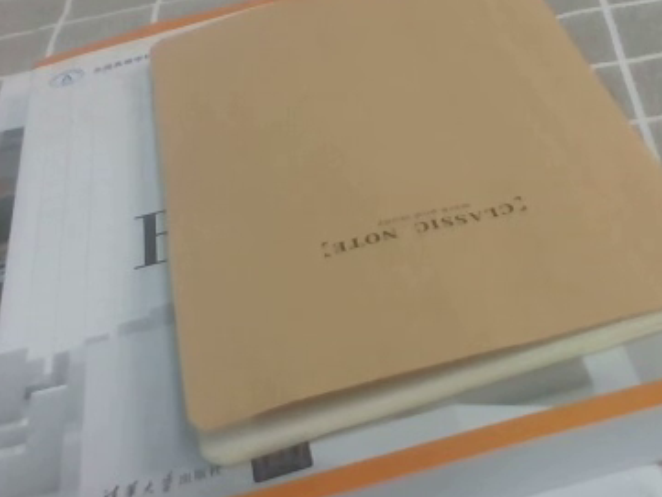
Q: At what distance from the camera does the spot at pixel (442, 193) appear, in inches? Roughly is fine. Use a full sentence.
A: The distance between the lens and the spot at pixel (442, 193) is 13 inches.
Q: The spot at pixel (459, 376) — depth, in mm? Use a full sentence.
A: Seen from the camera, the spot at pixel (459, 376) lies at a depth of 275 millimeters.
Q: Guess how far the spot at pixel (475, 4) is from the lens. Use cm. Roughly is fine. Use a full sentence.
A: The z-distance from the camera to the spot at pixel (475, 4) is 42 centimeters.
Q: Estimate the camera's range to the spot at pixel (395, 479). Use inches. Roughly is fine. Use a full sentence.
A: The spot at pixel (395, 479) sits 11 inches from the camera.
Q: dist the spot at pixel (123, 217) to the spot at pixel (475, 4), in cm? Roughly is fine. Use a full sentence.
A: The distance from the spot at pixel (123, 217) to the spot at pixel (475, 4) is 15 centimeters.
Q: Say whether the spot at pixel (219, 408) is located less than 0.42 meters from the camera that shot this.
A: Yes
